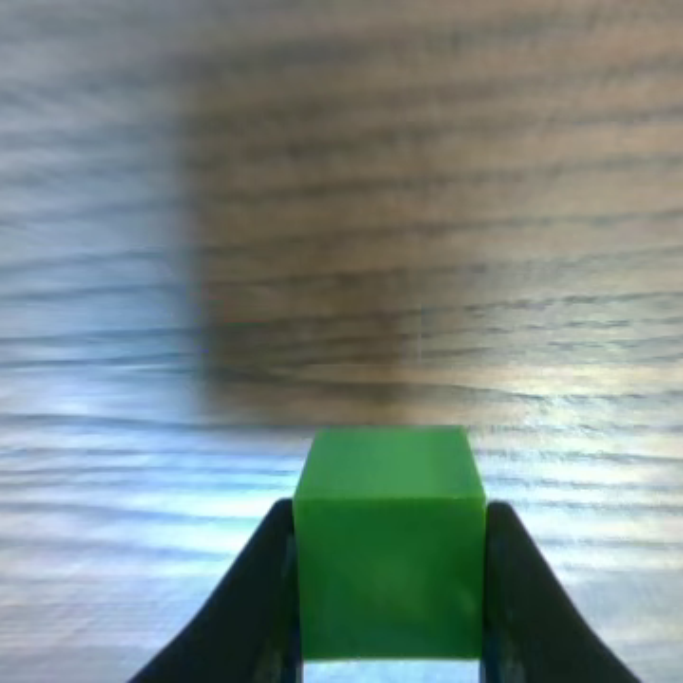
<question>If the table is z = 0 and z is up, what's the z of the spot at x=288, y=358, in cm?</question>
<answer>0.0 cm</answer>
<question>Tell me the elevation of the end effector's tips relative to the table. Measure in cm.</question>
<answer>4.2 cm</answer>
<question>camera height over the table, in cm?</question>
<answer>13.0 cm</answer>
